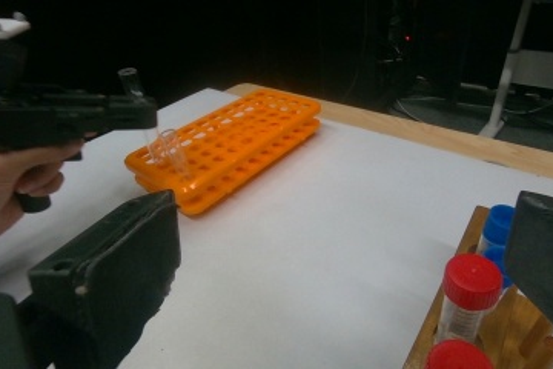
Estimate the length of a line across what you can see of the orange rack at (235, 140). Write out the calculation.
Actual size ≈ 24.3 cm
Opposite edges: (149, 190), (318, 106)
Size in the image = √((318 − 149)² + (190 − 106)²) = 189 px
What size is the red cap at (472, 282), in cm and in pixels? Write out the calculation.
Actual size ≈ 2.1 cm
Opposite edges: (472, 254), (472, 309)
Size in the image = 309 − 254 = 55 px
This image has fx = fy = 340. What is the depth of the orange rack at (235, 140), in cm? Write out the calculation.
Distance from the camera = focal length × actual size / size in the image = 340 × 24.3 / 189 = 43.7 cm
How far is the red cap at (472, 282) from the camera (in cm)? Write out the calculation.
Distance from the camera = focal length × actual size / size in the image = 340 × 2.1 / 55 = 13.0 cm
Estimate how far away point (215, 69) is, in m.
1.46
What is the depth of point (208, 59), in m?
1.40
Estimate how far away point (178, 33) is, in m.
1.24
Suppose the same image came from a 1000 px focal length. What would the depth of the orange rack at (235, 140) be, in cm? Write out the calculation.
Distance from the camera = focal length × actual size / size in the image = 1000 × 24.3 / 189 = 128.6 cm
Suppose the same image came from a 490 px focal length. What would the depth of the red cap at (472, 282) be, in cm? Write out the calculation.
Distance from the camera = focal length × actual size / size in the image = 490 × 2.1 / 55 = 18.7 cm
